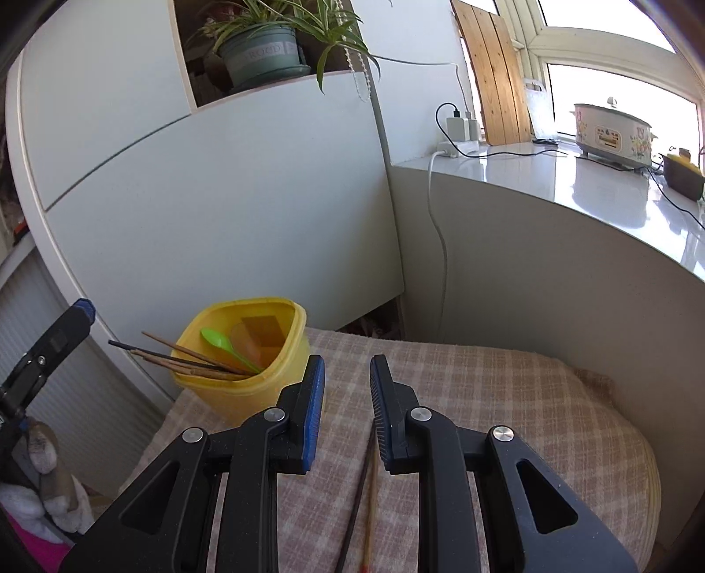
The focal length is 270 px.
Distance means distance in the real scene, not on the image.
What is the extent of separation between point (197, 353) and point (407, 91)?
562mm

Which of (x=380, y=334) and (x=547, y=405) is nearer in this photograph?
(x=547, y=405)

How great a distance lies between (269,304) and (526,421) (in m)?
0.320

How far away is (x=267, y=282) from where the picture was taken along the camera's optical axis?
0.487 meters

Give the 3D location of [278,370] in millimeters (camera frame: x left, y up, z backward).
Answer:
(56, -62, -205)

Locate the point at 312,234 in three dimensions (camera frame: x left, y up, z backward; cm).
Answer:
(6.7, 10.6, -48.7)

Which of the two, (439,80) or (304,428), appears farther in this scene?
(439,80)

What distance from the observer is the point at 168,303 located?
0.402 m

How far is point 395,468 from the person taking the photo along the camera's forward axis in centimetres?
6.6

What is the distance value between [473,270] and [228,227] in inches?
16.13

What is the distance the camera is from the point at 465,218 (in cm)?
38.3

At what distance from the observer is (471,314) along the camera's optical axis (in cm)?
46.5

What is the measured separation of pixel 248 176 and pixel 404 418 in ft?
1.373

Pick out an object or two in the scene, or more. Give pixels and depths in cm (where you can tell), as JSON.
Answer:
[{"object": "checked cloth", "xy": [507, 397], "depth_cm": 26.5}, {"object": "hanging cable", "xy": [437, 229]}, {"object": "green spoon", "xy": [220, 342], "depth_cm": 28.8}, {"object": "counter", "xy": [595, 185]}, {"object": "white cabinet", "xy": [220, 212], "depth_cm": 38.8}, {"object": "yellow tub", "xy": [247, 399], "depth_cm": 21.0}]

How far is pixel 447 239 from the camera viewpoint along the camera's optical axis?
1.451 feet

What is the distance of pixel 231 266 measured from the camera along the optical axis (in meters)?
0.438

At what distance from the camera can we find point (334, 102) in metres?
0.385

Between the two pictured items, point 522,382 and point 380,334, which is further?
point 380,334
